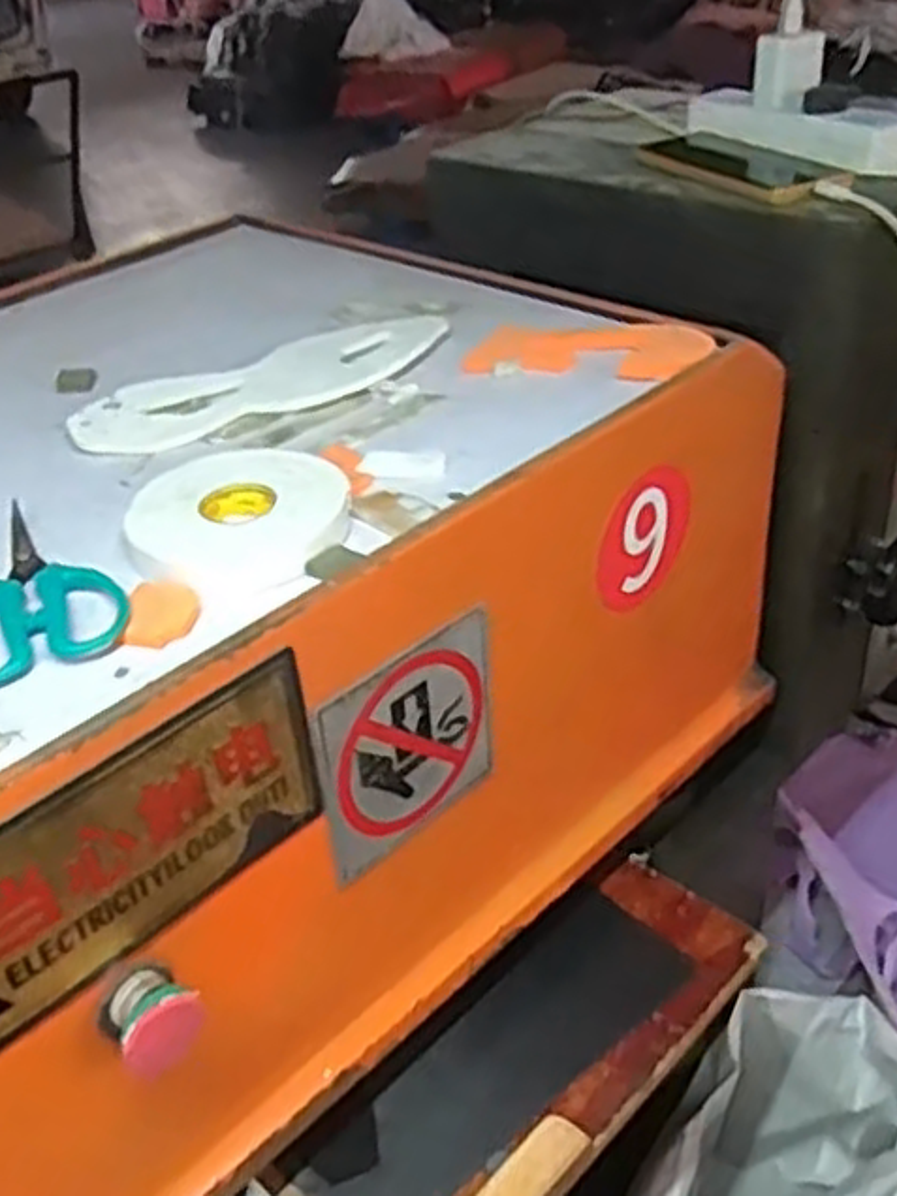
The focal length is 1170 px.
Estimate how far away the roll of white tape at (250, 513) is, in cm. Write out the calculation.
Edges: (121, 528), (348, 515)
Real size ≈ 12.0 cm
Apparent size = √((348 − 121)² + (528 − 515)²) = 227 px
Distance = focal length × real size ÷ apparent size = 1170 × 12.0 ÷ 227 = 61.9 cm
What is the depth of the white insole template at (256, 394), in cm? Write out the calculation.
Edges: (68, 437), (446, 336)
Real size ≈ 26.0 cm
Apparent size = √((446 − 68)² + (437 − 336)²) = 391 px
Distance = focal length × real size ÷ apparent size = 1170 × 26.0 ÷ 391 = 77.8 cm
